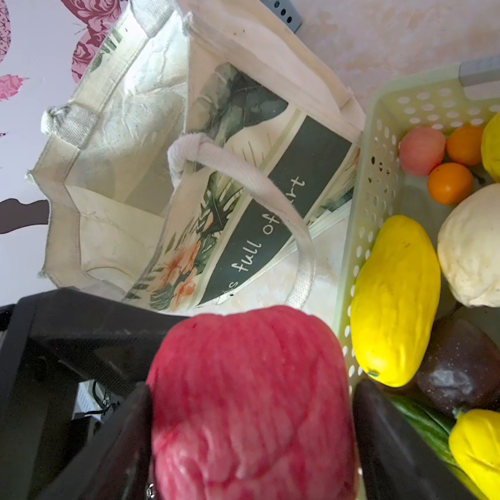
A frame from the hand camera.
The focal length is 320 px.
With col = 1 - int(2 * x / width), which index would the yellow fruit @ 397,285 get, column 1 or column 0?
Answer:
Column 0.
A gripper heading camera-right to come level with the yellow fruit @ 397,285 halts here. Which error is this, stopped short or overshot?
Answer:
Stopped short.
